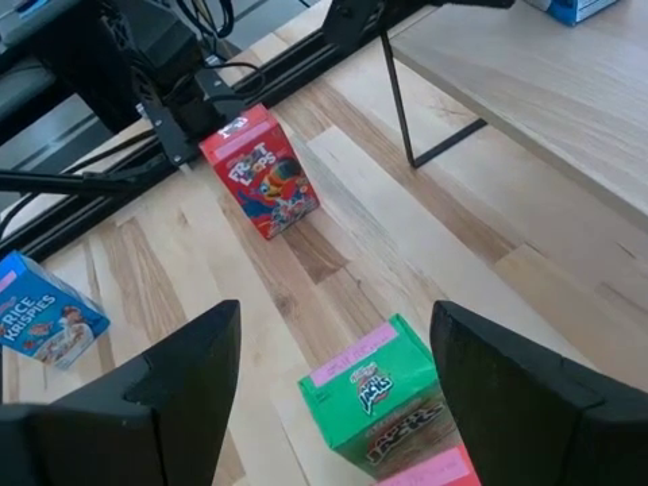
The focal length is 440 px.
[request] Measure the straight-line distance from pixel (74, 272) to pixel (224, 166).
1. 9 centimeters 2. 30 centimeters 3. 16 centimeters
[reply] 2.
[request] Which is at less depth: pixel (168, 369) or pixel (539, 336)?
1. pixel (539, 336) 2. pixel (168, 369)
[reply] 2.
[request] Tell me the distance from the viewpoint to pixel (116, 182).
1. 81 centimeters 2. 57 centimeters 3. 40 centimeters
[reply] 2.
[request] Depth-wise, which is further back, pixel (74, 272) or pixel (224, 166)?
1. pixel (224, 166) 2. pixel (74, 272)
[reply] 2.
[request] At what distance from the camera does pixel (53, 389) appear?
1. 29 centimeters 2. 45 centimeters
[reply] 2.
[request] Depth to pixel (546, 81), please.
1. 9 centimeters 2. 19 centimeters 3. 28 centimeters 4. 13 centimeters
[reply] 3.
